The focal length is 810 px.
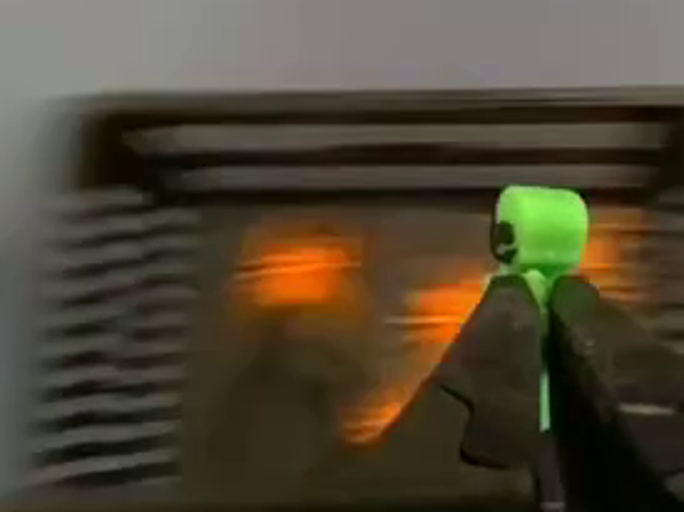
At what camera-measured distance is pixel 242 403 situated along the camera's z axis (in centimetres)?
22.7

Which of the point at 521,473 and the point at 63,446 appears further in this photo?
the point at 63,446

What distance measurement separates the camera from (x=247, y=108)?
18.5cm

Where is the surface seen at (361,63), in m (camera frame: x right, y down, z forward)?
(0.006, -0.057, 0.239)

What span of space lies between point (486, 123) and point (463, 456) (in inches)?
5.06

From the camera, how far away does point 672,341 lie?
7.36 inches

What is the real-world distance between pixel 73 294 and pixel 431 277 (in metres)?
0.09

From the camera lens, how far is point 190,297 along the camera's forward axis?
0.764 ft

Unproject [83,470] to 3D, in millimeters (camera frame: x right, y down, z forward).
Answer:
(-58, 49, 201)

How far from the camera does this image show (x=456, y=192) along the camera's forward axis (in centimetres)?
21.8

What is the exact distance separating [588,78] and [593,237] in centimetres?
4.9

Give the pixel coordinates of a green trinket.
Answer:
(540, 224)

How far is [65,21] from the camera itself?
259 mm

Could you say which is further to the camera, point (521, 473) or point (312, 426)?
point (312, 426)

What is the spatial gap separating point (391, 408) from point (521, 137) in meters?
0.08

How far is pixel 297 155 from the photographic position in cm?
20.4

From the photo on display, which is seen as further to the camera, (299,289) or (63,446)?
(299,289)

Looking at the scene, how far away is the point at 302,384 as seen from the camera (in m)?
0.23
